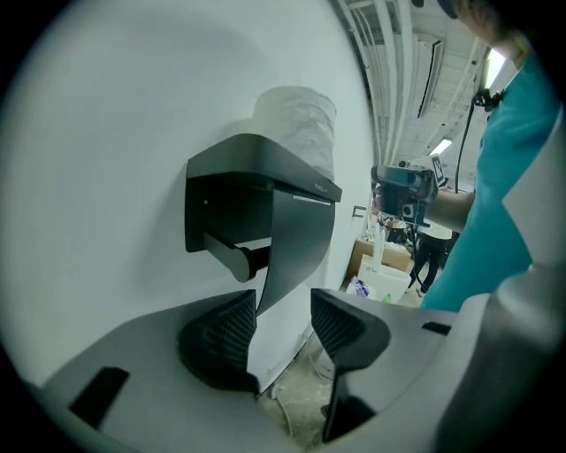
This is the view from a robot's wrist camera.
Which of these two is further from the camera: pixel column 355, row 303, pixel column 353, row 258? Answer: Pixel column 353, row 258.
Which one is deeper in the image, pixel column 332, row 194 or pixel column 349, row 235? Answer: Pixel column 349, row 235.
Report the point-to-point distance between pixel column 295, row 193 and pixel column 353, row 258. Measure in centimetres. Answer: Approximately 221.0 cm.
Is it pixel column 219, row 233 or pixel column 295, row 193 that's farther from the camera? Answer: Pixel column 219, row 233.
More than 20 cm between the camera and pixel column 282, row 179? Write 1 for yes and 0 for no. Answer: 0
